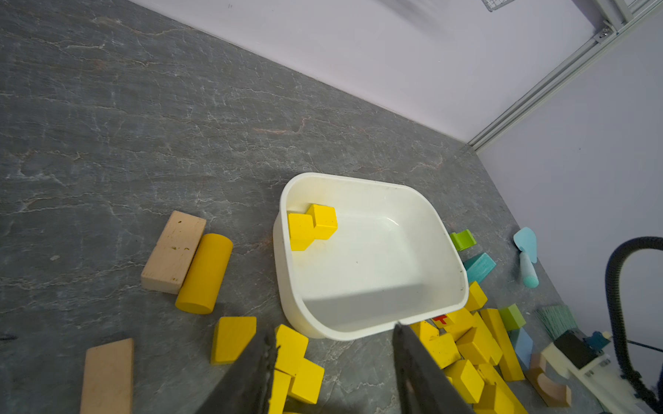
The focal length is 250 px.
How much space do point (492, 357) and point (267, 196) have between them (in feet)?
1.207

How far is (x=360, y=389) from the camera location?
0.849 feet

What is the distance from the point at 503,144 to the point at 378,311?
0.724 meters

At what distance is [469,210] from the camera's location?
1.898ft

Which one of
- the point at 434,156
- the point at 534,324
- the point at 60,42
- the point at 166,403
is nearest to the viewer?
the point at 166,403

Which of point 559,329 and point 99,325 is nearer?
point 99,325

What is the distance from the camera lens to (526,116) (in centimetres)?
74.2

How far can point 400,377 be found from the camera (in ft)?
0.290

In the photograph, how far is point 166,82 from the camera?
1.079ft

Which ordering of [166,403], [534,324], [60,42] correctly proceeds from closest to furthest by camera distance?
[166,403]
[60,42]
[534,324]

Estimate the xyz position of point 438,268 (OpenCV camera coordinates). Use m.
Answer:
(0.151, 0.081, 0.358)

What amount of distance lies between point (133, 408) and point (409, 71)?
2.256 feet

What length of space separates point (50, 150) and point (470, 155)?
878 mm

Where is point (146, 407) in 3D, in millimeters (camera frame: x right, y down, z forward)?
(-132, 133, 180)

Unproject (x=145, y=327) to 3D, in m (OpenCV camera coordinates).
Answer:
(-0.148, 0.090, 0.200)

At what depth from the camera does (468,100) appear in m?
0.707

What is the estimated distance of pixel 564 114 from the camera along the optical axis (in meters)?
0.671

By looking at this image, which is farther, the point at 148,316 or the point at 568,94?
the point at 568,94

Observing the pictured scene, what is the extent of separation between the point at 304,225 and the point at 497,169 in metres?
0.736

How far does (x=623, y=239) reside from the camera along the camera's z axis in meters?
0.543

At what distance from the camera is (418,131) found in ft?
2.172

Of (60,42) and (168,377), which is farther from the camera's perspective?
(60,42)

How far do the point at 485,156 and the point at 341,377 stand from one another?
0.799 metres
